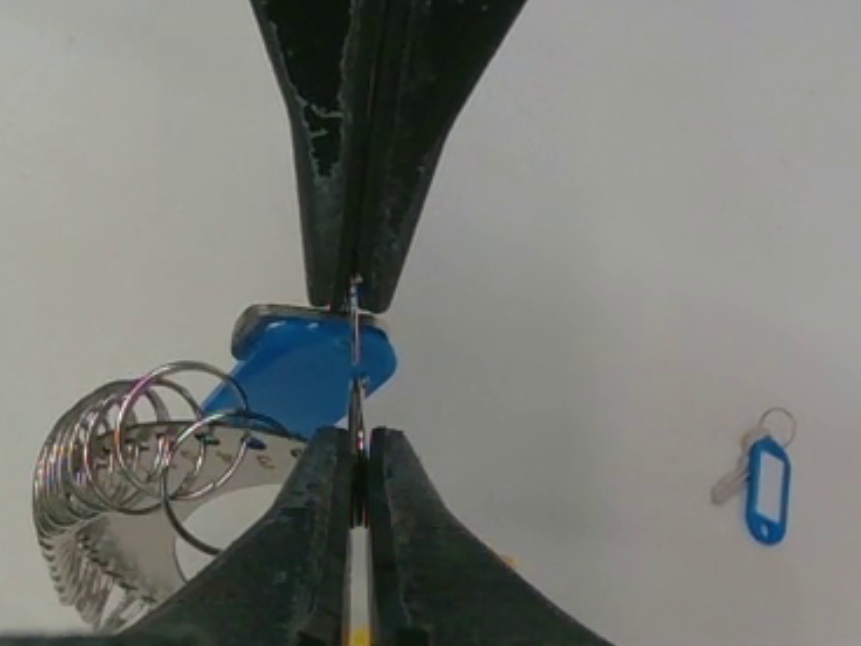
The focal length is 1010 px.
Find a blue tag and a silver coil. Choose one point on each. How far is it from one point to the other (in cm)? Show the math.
Blue tag: pixel (766, 497), depth ≈ 43.4 cm
Silver coil: pixel (146, 457), depth ≈ 16.8 cm
Difference across the image ≈ 21.4 cm
Depth difference = 43.4 - 16.8 = 26.6 cm
Distance = sqrt(difference across the image^2 + depth difference^2) = sqrt(21.4^2 + 26.6^2) = 34.1 cm
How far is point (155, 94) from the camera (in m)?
0.364
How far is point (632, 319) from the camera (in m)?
0.440
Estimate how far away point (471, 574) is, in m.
0.091
